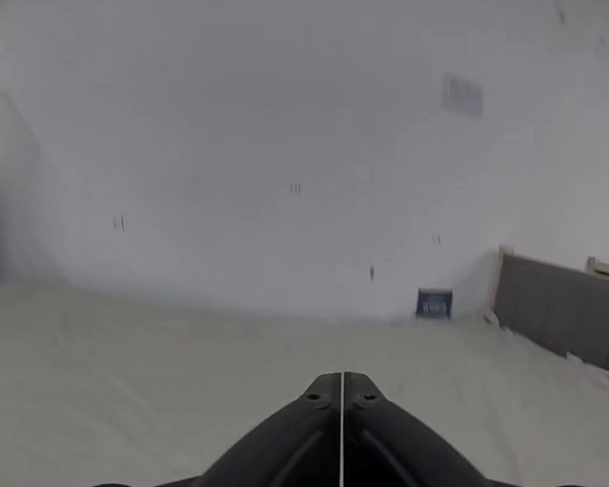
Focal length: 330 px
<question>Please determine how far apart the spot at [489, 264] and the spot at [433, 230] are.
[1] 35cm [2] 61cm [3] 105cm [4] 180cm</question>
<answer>[1] 35cm</answer>
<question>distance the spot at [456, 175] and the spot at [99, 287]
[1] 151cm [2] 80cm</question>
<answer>[1] 151cm</answer>
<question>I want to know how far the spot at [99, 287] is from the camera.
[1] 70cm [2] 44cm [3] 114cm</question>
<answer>[3] 114cm</answer>
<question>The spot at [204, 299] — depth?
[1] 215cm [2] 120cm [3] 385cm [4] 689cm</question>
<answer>[2] 120cm</answer>
